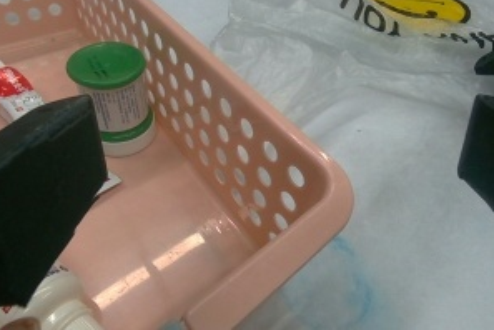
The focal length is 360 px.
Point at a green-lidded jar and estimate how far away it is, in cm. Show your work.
Location: (107, 65)
Opposite edges: (95, 43), (144, 148)
Apparent span = sqrt((144 - 95)**2 + (148 - 43)**2) = 116 px
Physical span ~ 6.4 cm
Distance = focal length * physical span / apparent span = 360 * 6.4 / 116 = 19.9 cm
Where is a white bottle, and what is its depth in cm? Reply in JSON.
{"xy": [57, 307], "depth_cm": 13.4}
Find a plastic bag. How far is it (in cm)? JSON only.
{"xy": [371, 10], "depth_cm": 33.6}
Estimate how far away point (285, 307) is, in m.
0.168
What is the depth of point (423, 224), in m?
0.208
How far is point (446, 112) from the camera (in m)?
0.279
